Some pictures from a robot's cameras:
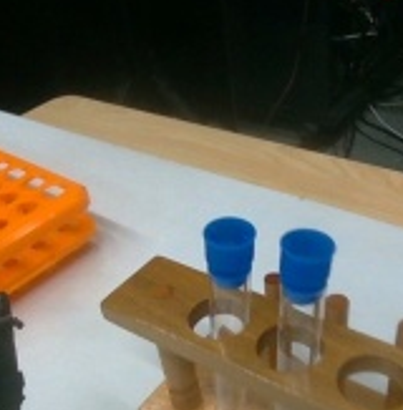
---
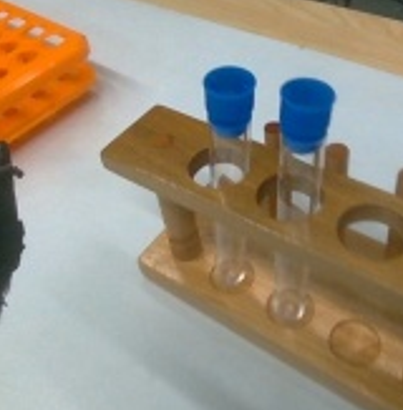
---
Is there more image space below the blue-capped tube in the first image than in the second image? no
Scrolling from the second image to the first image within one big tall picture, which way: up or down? up
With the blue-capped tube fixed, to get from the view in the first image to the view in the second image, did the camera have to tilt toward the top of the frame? no
